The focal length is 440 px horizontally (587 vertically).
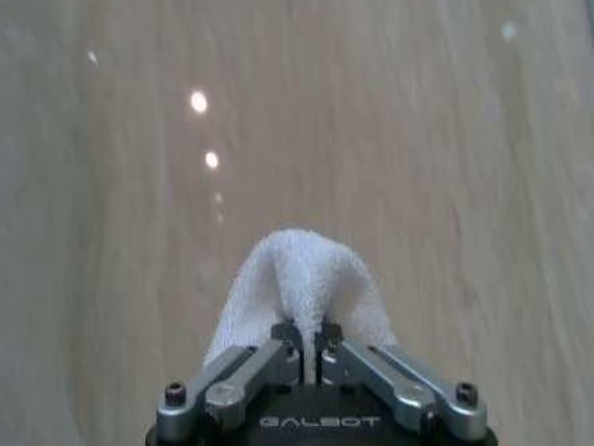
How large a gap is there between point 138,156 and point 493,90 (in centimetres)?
27.1

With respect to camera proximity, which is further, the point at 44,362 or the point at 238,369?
the point at 44,362

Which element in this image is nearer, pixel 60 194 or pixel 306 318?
pixel 306 318

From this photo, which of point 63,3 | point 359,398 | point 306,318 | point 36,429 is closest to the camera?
point 359,398

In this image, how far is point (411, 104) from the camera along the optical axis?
33.0cm

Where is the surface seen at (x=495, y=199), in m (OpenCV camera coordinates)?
(0.148, -0.013, 0.326)

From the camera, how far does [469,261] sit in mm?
317

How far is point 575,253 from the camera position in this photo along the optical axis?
0.33m

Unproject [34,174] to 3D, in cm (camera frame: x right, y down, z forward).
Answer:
(-18.1, -2.5, 29.1)

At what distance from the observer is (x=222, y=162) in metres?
0.31

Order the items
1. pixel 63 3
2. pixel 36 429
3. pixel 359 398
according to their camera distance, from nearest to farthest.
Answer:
pixel 359 398, pixel 36 429, pixel 63 3

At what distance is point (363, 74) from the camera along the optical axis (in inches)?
12.99

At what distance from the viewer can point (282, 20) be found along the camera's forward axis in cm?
32.9

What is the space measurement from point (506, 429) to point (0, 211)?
0.36 m

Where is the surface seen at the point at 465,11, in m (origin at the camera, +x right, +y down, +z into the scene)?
(0.136, -0.128, 0.348)

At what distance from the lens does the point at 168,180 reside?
0.985 feet

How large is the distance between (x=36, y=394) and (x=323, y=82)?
251 mm

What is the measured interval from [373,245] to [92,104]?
0.700ft

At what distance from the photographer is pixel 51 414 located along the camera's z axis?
0.27 meters

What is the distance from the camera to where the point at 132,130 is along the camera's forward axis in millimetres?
303

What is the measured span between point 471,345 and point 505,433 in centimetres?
4.7

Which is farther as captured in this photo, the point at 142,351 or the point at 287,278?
the point at 142,351

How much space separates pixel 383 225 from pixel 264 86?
11.6cm
